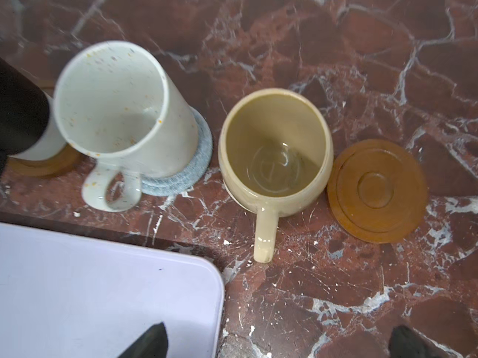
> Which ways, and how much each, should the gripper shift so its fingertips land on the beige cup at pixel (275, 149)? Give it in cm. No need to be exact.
0 cm right, then 0 cm up, then 21 cm forward
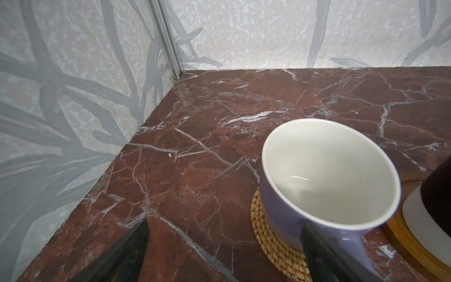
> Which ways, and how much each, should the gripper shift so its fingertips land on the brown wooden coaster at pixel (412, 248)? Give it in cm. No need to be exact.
17 cm right, then 6 cm down, then 2 cm forward
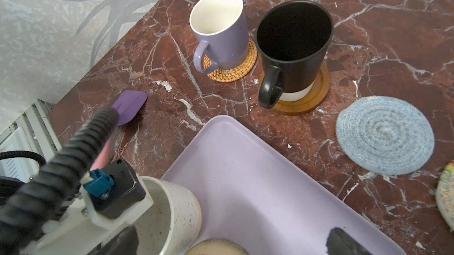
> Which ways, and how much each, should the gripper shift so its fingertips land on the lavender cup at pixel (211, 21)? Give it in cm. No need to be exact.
3 cm left, then 9 cm up, then 33 cm forward
